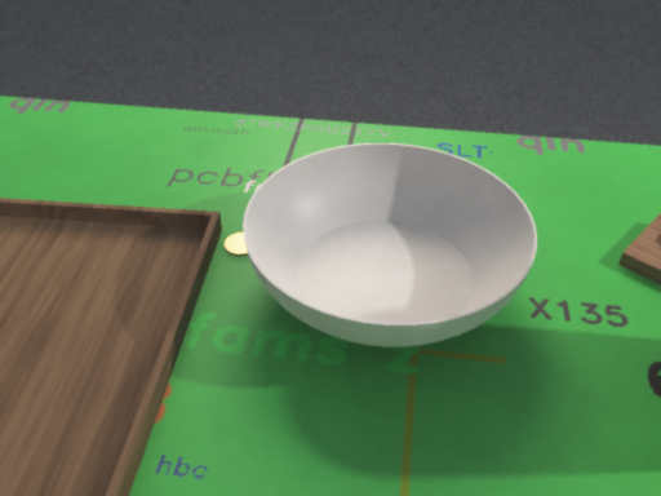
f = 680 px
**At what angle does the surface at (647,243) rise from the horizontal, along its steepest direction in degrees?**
0°

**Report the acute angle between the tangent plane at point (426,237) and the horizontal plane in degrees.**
1°

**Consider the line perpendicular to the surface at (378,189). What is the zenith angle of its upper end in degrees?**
49°

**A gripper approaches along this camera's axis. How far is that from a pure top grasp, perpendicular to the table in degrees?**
50°

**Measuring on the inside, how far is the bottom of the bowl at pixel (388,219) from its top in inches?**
1.5 inches

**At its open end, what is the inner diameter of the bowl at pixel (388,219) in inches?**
5.7 inches

